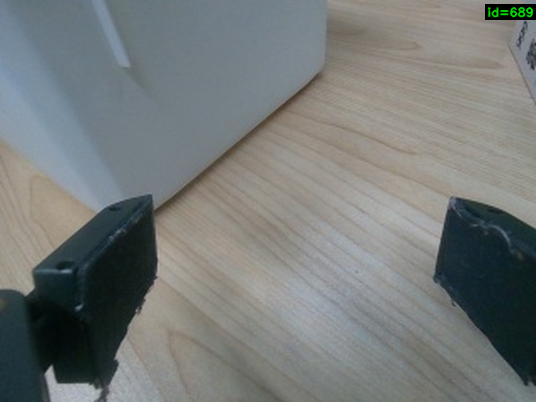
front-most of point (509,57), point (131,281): Point (131,281)
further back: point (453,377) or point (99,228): Point (453,377)
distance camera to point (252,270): 13.8 cm
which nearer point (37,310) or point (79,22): Point (37,310)
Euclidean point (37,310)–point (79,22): 8.2 cm
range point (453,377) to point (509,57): 19.5 cm
